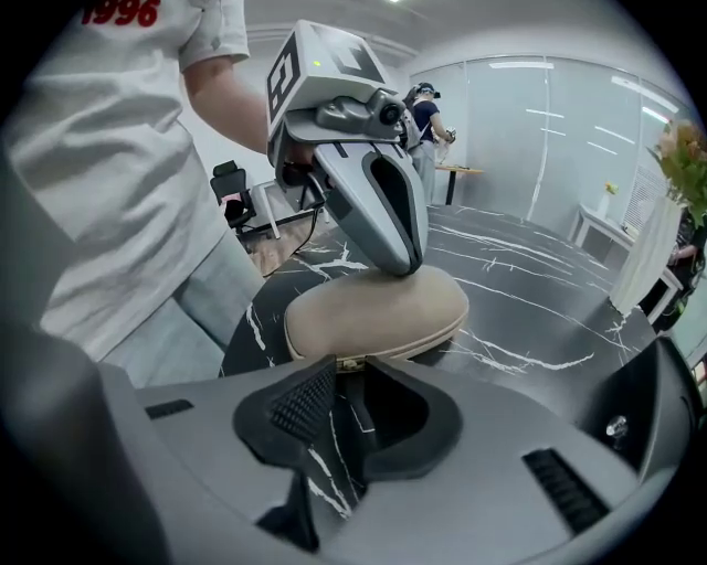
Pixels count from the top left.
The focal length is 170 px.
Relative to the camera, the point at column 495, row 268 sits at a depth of 22 cm.
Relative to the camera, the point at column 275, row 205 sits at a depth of 197 cm.
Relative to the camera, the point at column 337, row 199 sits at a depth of 10 cm.
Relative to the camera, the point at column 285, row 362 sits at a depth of 14 cm.
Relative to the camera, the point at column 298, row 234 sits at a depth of 193 cm.
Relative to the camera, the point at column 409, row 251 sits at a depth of 11 cm.
